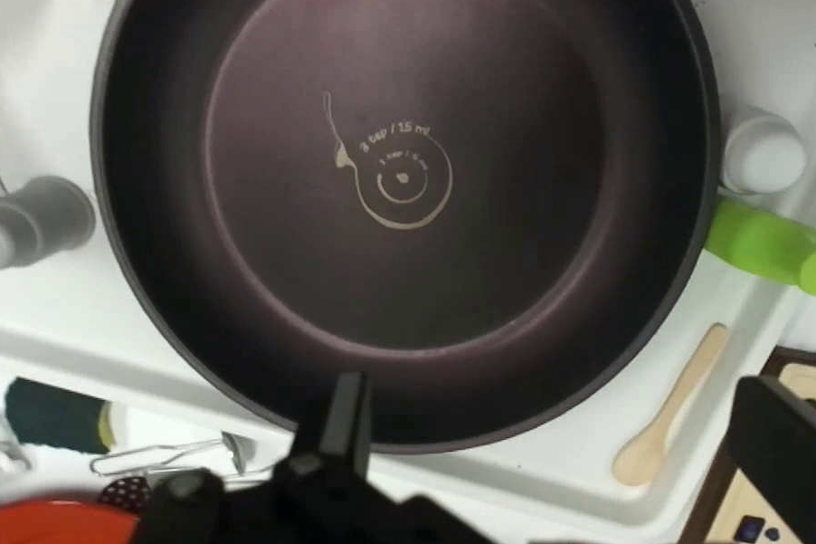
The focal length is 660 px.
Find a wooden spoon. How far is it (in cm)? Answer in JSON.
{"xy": [668, 415], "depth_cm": 43.8}
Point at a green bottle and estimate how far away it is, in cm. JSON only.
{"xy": [771, 247], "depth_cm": 29.9}
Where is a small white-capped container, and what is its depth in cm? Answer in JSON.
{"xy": [764, 158], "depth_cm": 30.7}
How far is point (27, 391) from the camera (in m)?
0.45
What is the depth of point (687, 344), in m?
0.42
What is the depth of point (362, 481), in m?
0.11
